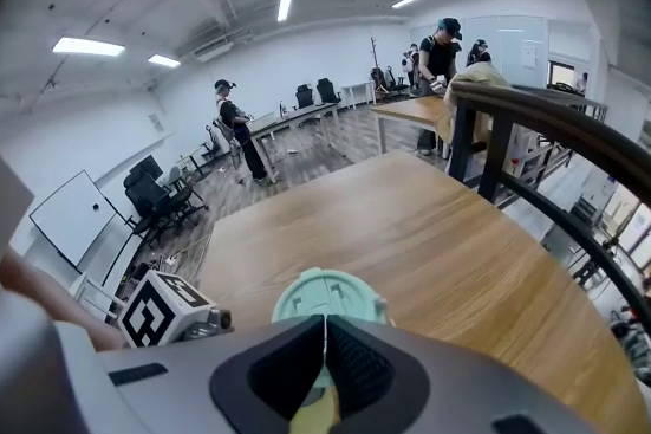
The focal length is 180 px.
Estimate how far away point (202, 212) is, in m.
2.627
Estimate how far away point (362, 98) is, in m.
4.619
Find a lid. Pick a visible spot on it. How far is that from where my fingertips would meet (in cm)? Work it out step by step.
Where the fingertips would meet: pixel (314, 312), depth ≈ 10.7 cm
Lid: pixel (326, 292), depth ≈ 14.8 cm
Ahead = object depth − fingertip depth = 14.8 − 10.7 = 4.1 cm
Right of the fingertips ≈ 0.8 cm
Down from the fingertips ≈ 0.2 cm
Straight-line distance = √(ahead² + right² + down²) = √(4.1² + 0.8² + 0.2²) = 4.2 cm
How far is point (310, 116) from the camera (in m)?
2.007
